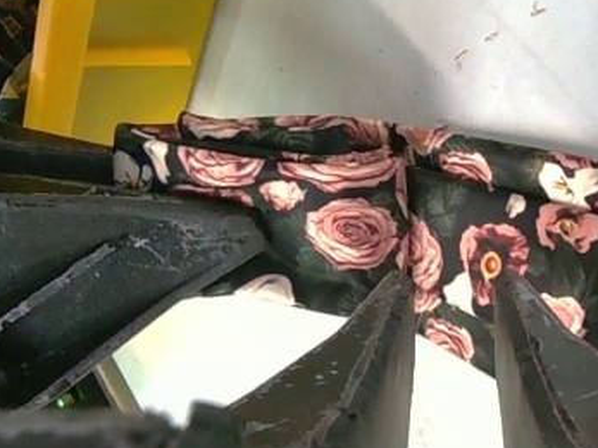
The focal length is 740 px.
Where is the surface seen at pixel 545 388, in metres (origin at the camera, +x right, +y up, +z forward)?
(0.029, -0.019, 0.083)

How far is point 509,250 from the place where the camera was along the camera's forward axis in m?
0.177

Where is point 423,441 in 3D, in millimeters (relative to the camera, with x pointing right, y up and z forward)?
(39, -68, 231)

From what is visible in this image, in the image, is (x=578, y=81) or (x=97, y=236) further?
(x=97, y=236)

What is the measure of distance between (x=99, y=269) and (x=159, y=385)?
185mm

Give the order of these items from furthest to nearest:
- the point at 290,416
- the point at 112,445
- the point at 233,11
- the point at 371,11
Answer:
the point at 233,11
the point at 371,11
the point at 290,416
the point at 112,445

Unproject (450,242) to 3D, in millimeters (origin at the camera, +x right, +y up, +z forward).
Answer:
(40, -5, 192)

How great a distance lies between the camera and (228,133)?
20.5cm

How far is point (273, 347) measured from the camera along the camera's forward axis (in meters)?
0.291

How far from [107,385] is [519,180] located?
0.302m

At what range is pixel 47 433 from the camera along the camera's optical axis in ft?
0.123

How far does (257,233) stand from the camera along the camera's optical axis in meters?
0.208

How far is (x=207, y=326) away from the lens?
12.94 inches

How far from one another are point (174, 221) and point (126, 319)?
0.031 m

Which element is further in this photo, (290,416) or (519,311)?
(519,311)

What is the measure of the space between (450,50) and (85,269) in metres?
0.110

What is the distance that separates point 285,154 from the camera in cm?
19.8

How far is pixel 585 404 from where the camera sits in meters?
0.078

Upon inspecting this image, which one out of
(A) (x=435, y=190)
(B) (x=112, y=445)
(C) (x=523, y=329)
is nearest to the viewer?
(B) (x=112, y=445)

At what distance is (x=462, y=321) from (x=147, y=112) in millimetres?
151

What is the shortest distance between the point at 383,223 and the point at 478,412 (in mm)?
63

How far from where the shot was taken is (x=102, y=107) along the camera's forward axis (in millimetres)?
273

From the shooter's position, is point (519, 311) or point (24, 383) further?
point (24, 383)
